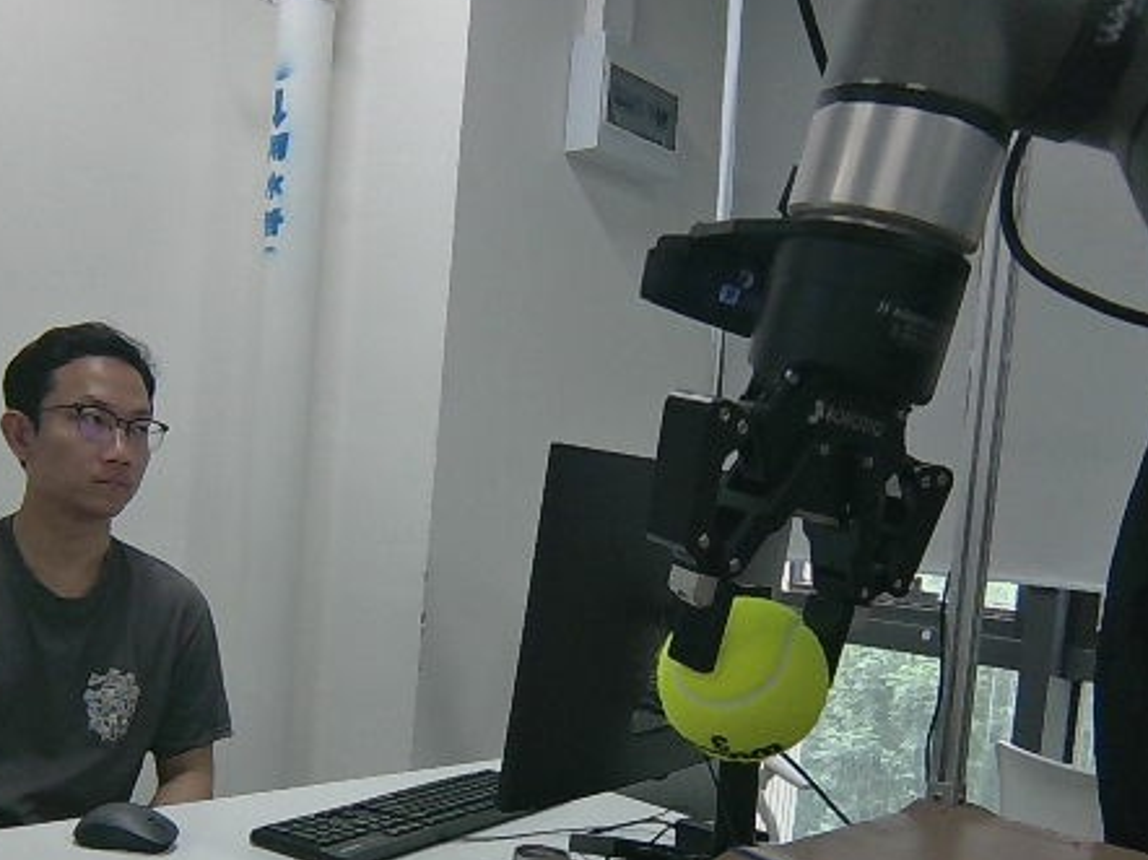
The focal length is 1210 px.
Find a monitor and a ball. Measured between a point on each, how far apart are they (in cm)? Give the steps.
Monitor: pixel (590, 731), depth ≈ 109.3 cm
Ball: pixel (746, 710), depth ≈ 46.4 cm
Gap in the image plane ≈ 9.0 cm
Depth gap = 109.3 - 46.4 = 62.9 cm
Total distance = sqrt(gap in the image plane^2 + depth gap^2) = sqrt(9.0^2 + 62.9^2) = 63.5 cm
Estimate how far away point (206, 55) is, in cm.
244.6
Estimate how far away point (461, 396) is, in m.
2.336
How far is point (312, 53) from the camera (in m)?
2.408
